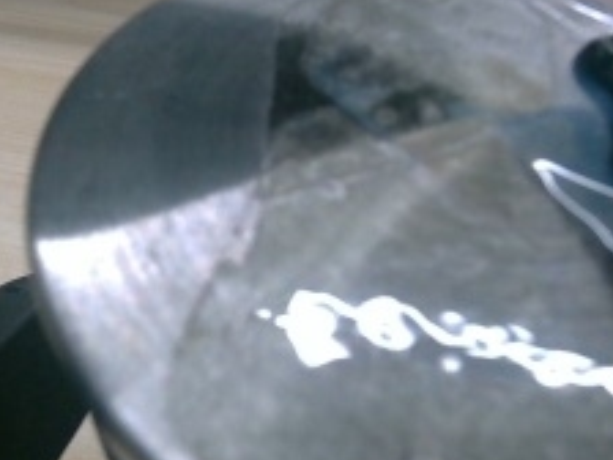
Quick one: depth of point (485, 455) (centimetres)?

roughly 2.2 centimetres

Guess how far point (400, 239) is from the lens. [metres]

roughly 0.029 metres

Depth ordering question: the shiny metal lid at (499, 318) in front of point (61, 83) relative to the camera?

yes

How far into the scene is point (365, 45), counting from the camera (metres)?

roughly 0.040 metres

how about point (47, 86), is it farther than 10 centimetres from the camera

yes

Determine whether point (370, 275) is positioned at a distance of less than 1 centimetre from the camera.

no

